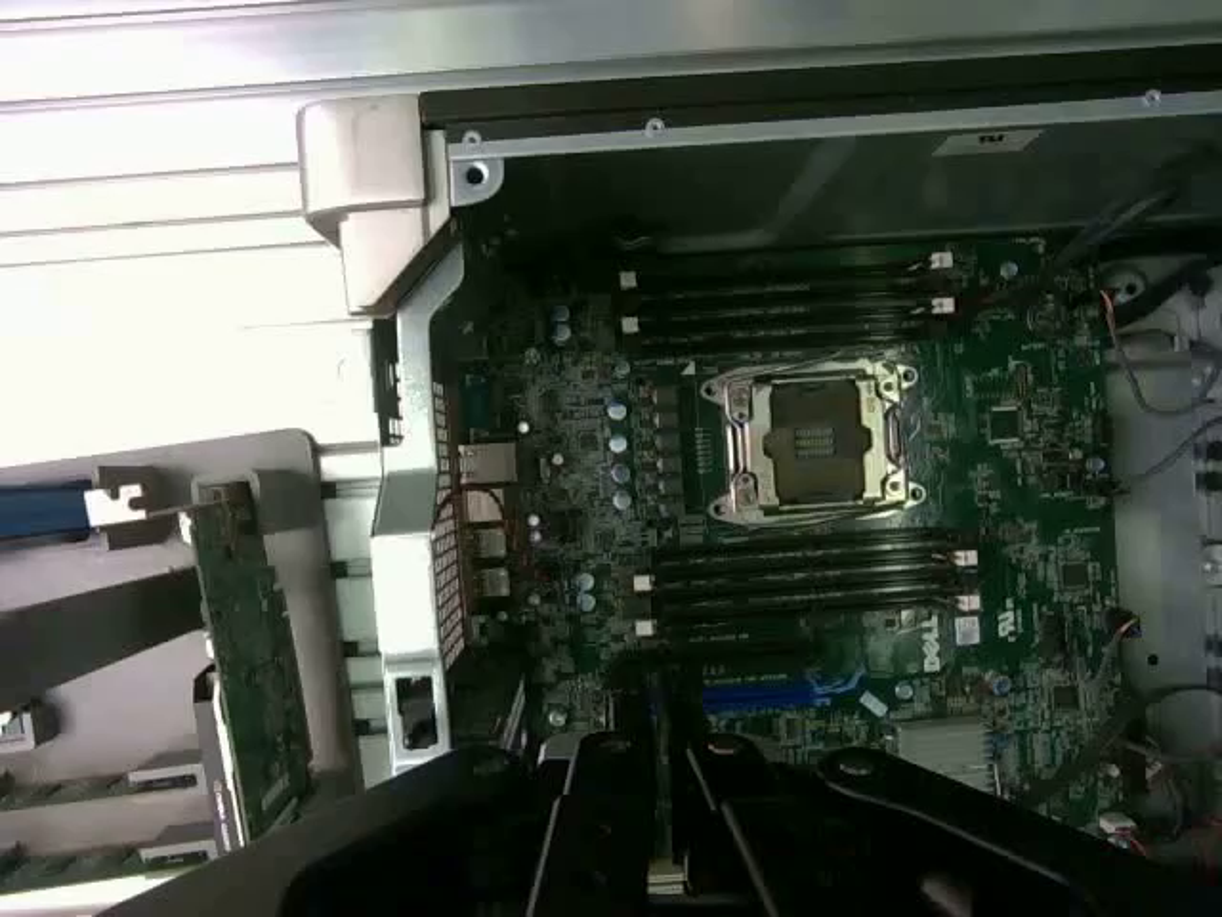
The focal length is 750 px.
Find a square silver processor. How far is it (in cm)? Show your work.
Pixel: (812, 428)
Opposite edges: (726, 447), (899, 436)
Size in pixels = √((899 - 726)² + (447 - 436)²) = 173 px
Actual size ≈ 8.2 cm
Distance from the camera = focal length × actual size / size in pixels = 750 × 8.2 / 173 = 35.5 cm
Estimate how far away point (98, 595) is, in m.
0.295
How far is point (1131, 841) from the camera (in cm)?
35.5
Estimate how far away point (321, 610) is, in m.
0.368
